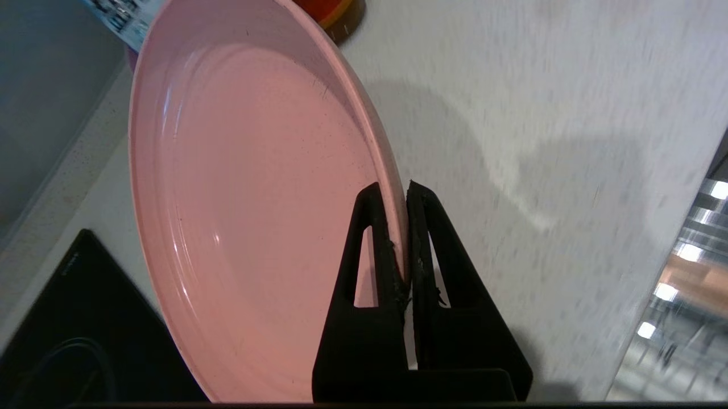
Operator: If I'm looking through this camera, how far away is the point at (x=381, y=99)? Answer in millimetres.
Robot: approximately 314 millimetres
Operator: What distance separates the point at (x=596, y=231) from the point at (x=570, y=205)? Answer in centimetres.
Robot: approximately 2.0 centimetres
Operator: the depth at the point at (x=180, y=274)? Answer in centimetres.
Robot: approximately 23.5 centimetres
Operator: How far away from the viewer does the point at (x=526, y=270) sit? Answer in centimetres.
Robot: approximately 21.0 centimetres
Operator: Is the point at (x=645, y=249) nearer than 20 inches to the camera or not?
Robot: yep
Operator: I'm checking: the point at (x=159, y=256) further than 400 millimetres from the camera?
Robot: nope
